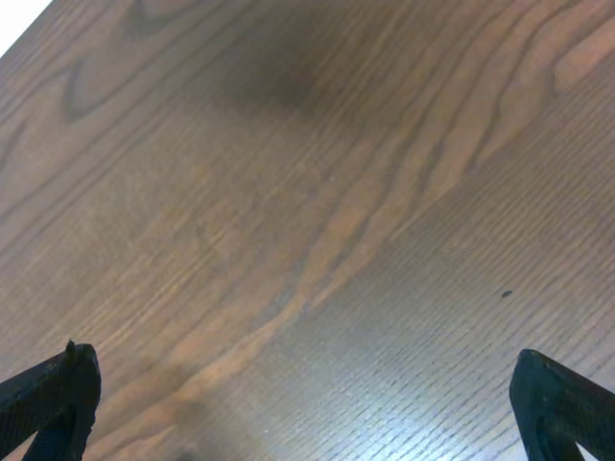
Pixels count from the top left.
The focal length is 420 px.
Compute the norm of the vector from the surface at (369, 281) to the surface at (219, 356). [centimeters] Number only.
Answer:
12.6
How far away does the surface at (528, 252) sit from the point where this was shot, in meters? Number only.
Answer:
0.270
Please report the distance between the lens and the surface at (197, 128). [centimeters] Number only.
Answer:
32.5
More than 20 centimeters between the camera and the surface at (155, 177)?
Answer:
yes
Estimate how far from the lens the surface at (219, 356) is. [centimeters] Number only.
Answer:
31.2
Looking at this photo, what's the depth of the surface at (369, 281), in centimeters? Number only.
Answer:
29.1
